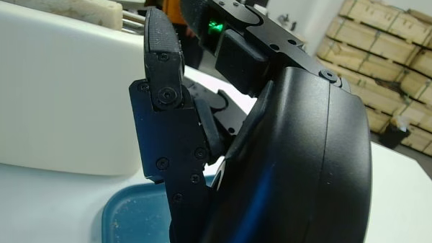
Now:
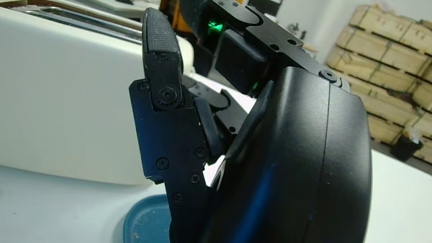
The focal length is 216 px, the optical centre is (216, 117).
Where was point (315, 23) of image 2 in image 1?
[305, 14]
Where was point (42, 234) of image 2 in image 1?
[18, 226]
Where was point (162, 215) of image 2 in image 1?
[143, 205]
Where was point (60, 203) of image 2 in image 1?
[36, 195]
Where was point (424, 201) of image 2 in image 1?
[407, 185]
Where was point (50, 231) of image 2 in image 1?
[26, 223]
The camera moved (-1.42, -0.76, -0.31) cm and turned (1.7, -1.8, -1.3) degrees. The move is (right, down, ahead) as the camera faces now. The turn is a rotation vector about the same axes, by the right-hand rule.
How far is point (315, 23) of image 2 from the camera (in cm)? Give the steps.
Same point in image 1: (305, 14)
Lens distortion: small
Corrected for the turn = (305, 14) rotated by (-1.7, 1.8, 1.3) degrees = (314, 23)
Disparity in x = 314 − 315 = -1 px, too small to triangulate
Estimated depth ≈ 315.3 cm
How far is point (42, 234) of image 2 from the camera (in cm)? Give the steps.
Same point in image 1: (18, 226)
Lens distortion: too large to triangulate
Estimated depth ≈ 18.6 cm
